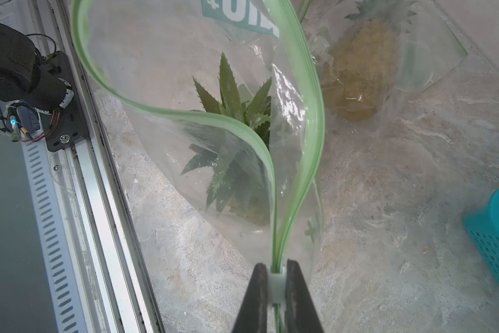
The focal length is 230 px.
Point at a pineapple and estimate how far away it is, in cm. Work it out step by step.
Location: (357, 84)
Edges: (339, 39), (399, 58)
Span in the image = sqrt((399 - 339)^2 + (58 - 39)^2) = 63 px
Physical span: about 9.5 cm
Distance from the camera = focal length * physical span / span in the image = 230 * 9.5 / 63 = 34.7 cm
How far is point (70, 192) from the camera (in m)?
0.402
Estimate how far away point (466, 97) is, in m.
0.427
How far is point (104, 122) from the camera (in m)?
0.442
